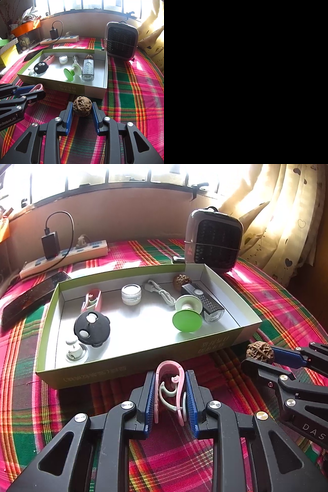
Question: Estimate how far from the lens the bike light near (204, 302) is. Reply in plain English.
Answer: It's roughly 192 millimetres from the lens.

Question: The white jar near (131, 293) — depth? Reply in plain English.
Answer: It's about 198 millimetres away.

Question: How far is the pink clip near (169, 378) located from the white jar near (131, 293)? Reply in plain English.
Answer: The distance is about 127 millimetres.

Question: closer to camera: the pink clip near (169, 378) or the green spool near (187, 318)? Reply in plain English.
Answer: Pretty sure it's the pink clip.

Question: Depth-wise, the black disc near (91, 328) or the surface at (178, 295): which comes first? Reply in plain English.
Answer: The closer one is the black disc near (91, 328).

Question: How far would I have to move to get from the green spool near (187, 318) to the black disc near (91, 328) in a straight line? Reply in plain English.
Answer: It's about 103 millimetres.

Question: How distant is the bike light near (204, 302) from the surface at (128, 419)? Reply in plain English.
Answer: Close to 162 millimetres.

